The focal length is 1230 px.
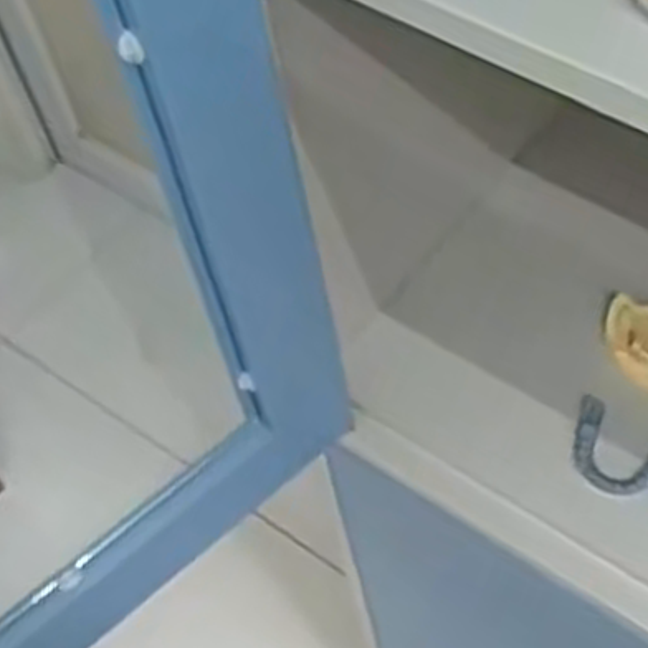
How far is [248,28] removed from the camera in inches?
22.67

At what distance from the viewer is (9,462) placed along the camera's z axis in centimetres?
181.7

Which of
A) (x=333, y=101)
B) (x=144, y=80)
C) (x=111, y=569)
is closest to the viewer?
(x=144, y=80)

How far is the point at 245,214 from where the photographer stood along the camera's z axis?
65.5cm

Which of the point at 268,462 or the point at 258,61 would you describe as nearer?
the point at 258,61

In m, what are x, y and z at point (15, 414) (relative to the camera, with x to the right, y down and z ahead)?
(-0.443, 0.130, 1.828)

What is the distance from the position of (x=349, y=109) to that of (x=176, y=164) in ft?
0.918

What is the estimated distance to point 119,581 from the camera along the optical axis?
781 millimetres

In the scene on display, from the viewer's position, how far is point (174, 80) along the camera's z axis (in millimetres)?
569

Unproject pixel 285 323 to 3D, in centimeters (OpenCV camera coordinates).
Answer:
(-2.3, -0.1, 75.1)

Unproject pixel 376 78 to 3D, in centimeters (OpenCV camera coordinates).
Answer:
(3.7, -17.1, 85.6)

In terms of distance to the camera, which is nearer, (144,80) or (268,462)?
(144,80)

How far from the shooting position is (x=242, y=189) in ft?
2.108

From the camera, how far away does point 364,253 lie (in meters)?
0.902

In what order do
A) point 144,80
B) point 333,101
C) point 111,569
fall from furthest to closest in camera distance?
point 333,101
point 111,569
point 144,80

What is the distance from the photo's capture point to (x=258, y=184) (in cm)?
64.8

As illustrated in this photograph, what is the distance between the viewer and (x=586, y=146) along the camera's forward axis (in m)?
0.939

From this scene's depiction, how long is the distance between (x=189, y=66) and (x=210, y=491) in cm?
31.6

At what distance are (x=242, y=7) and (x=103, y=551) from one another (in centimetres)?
35.8

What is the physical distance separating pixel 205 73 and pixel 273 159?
75 mm

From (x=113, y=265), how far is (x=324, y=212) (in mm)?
1098
